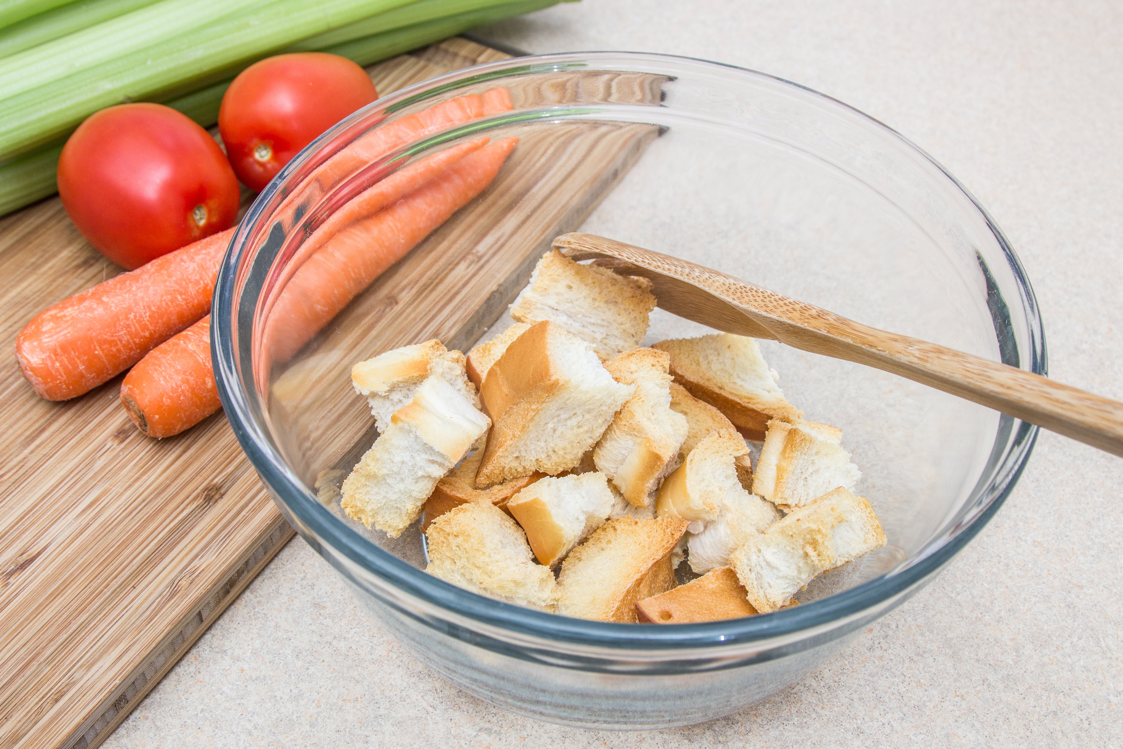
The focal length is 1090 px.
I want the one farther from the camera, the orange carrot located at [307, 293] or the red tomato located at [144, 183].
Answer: the red tomato
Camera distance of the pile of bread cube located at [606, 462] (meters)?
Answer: 0.338 meters
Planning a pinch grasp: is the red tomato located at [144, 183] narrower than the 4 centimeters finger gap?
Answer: no
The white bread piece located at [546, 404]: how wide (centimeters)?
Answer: 3.9 centimeters
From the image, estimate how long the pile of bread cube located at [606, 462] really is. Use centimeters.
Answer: 16.0 centimeters
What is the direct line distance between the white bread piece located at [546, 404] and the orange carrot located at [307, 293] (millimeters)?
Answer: 89 millimeters
